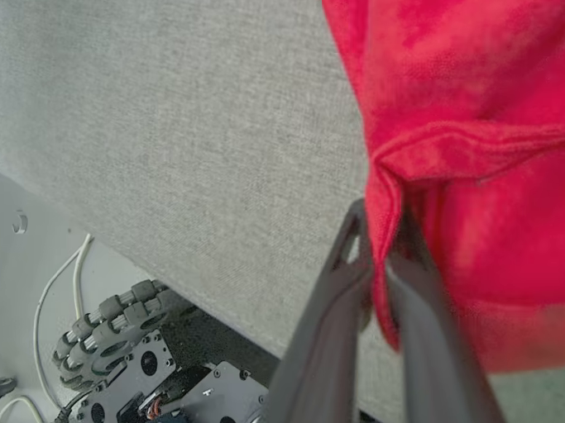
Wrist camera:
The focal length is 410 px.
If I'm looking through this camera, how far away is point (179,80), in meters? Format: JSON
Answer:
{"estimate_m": 0.169}
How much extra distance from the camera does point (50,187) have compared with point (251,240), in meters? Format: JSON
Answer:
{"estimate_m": 0.083}
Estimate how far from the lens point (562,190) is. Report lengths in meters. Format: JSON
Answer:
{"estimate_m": 0.087}
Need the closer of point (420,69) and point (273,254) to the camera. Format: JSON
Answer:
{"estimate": "point (420,69)"}
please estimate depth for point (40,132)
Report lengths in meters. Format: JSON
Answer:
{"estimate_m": 0.241}
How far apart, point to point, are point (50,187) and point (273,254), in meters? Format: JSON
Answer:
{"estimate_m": 0.150}
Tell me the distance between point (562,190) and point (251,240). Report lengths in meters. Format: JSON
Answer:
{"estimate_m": 0.107}
